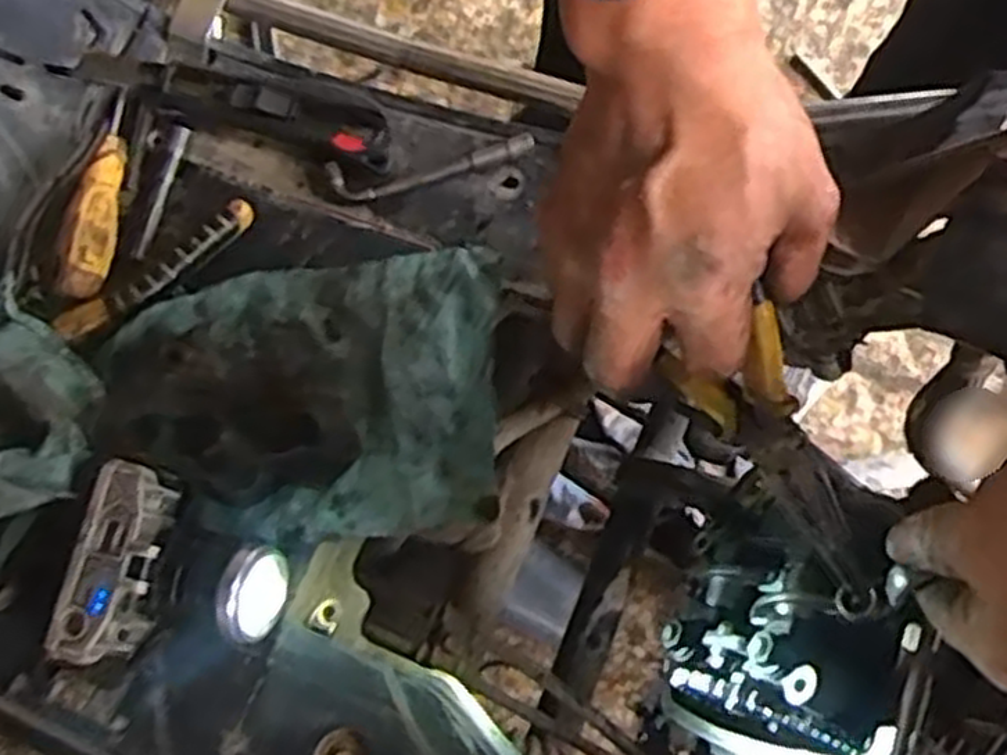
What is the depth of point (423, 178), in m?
0.507
